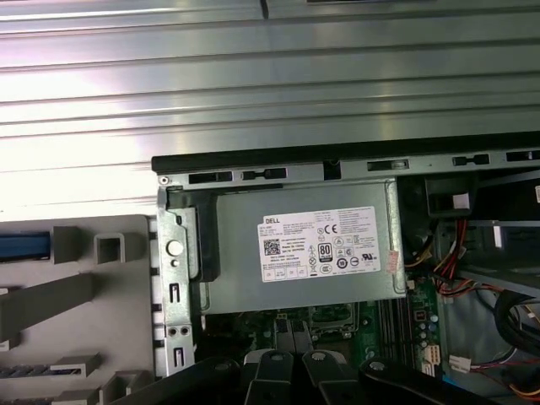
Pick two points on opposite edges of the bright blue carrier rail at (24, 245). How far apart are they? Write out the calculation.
Actual span ≈ 2.3 cm
Opposite edges: (24, 234), (26, 259)
Span in the image = sqrt((26 - 24)^2 + (259 - 234)^2) = 25 px
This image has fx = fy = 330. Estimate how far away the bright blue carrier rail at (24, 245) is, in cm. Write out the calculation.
Depth = focal length * actual span / span in the image = 330 * 2.3 / 25 = 30.4 cm
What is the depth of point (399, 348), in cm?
34.9
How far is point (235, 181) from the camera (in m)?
0.207
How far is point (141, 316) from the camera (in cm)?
36.2
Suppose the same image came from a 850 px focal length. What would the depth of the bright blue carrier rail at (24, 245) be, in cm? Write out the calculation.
Depth = focal length * actual span / span in the image = 850 * 2.3 / 25 = 78.2 cm
